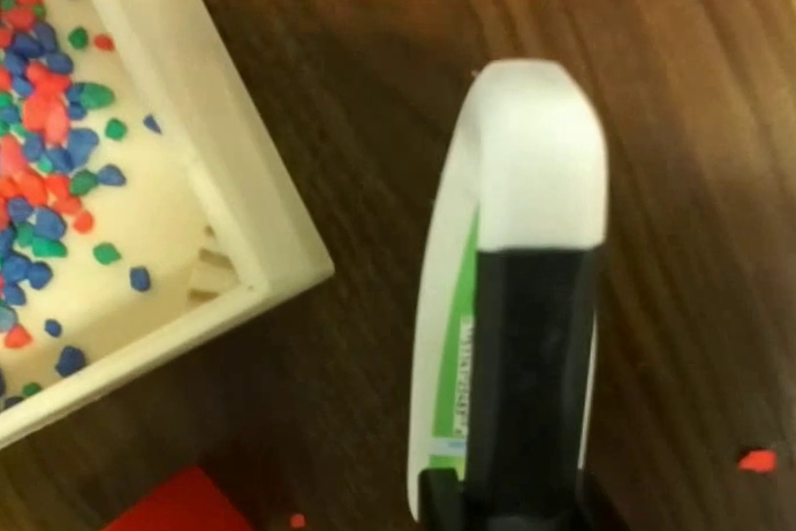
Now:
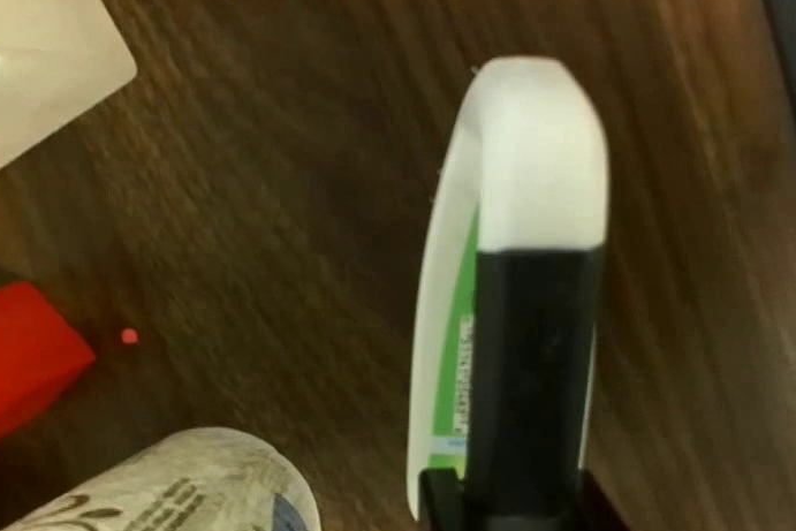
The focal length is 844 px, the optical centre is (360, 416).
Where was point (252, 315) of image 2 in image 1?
hidden
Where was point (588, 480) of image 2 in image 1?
on the gripper
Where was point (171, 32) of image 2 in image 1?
[372, 238]
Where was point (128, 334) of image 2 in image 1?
[296, 519]
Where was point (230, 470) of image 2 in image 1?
out of view
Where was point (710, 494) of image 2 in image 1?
out of view
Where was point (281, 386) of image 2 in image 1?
out of view
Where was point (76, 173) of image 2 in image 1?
[259, 362]
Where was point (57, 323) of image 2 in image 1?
[224, 506]
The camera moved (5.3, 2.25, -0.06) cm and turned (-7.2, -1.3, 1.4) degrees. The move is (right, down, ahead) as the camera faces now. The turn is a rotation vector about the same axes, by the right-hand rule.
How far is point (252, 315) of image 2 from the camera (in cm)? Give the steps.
In image 1: hidden, so can't triangulate
Estimated depth ≈ 23.1 cm
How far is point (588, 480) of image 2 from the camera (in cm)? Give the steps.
In image 1: it moves with the camera, so can't triangulate
Estimated depth ≈ 15.7 cm
